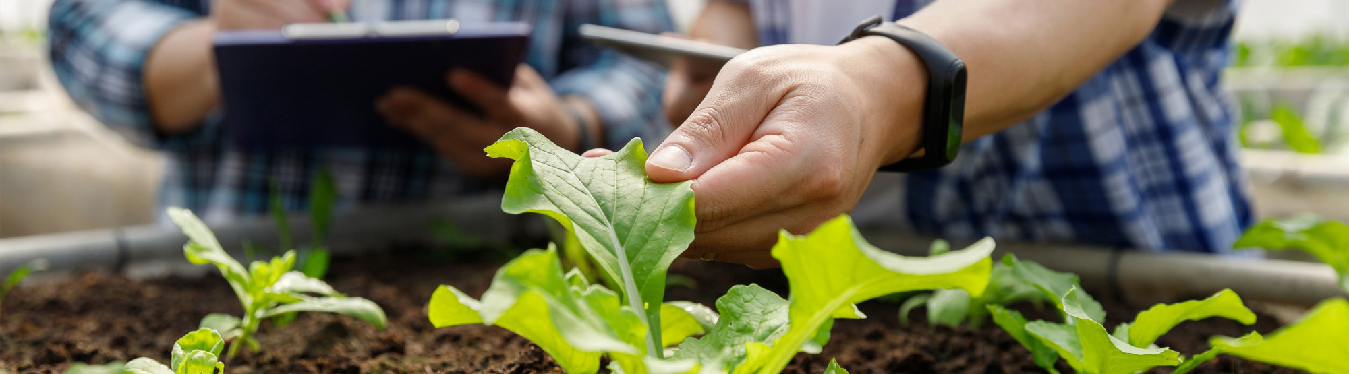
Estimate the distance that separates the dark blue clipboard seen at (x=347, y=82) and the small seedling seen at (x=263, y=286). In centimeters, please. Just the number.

32.7

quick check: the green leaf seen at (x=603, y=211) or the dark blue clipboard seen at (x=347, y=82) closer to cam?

green leaf

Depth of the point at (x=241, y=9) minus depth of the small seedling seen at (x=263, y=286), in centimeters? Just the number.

36.0

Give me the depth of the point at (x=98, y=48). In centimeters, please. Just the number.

100.5

